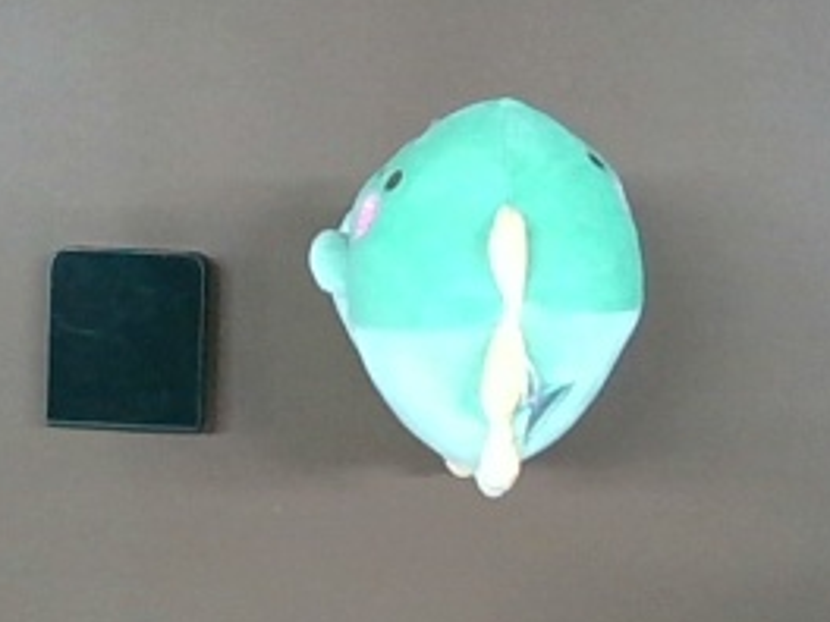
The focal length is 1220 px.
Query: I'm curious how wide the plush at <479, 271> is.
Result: The plush at <479, 271> measures 11.0 cm across.
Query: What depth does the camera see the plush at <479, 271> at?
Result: From where the picture was taken, the plush at <479, 271> is about 38.8 cm away.
